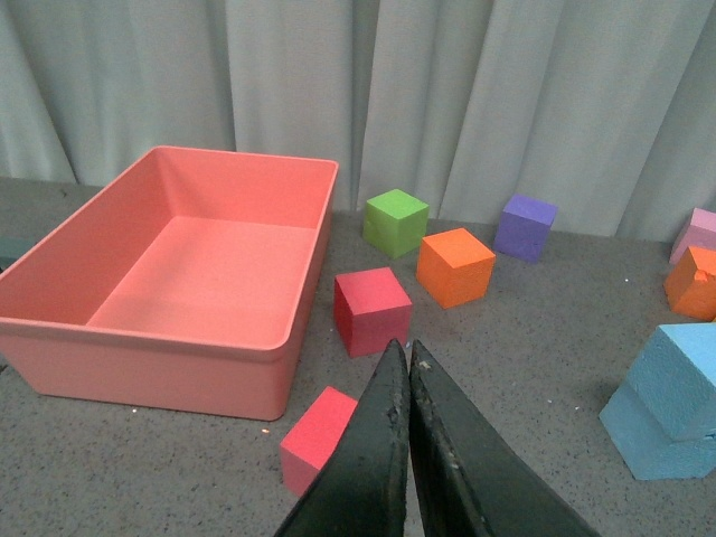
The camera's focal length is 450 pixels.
Could you check if the spot at pixel (328, 106) is closer to the camera than 0.8 meters? Return JSON.

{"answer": true}

Could you check if the spot at pixel (189, 403) is closer to the camera than 0.28 meters? Return JSON.

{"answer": false}

Could you check if the spot at pixel (675, 105) is closer to the camera than 1 meter? Return JSON.

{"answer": true}

Could you check if the spot at pixel (185, 250) is closer to the camera than 0.4 meters? Return JSON.

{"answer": false}

Could you check if the spot at pixel (558, 17) is closer to the camera than 0.21 meters? Return JSON.

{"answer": false}

Could you check if the spot at pixel (469, 352) is closer to the camera than 0.72 meters? Return JSON.

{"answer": true}

i need the depth for the spot at pixel (658, 134)
Answer in meters. Return JSON.

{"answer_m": 0.587}

how far is the spot at pixel (328, 106) from the spot at pixel (469, 352) in real life
Answer in meters. Return JSON.

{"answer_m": 0.363}

